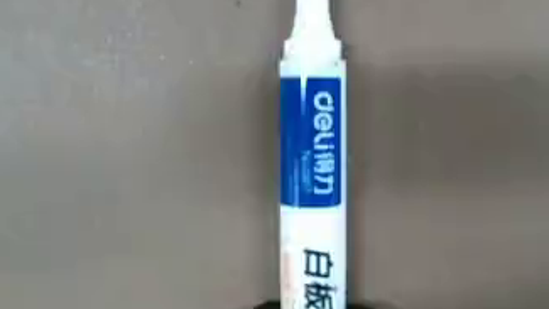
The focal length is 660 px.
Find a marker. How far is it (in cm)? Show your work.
Position in the image: (311, 63)
Opposite edges: (281, 233), (345, 233)
Apparent span = 345 - 281 = 64 px
True span ≈ 1.4 cm
Depth = focal length × true span / apparent span = 660 × 1.4 / 64 = 14.4 cm
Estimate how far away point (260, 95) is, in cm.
15.3
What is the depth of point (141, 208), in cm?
15.3
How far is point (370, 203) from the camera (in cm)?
15.5
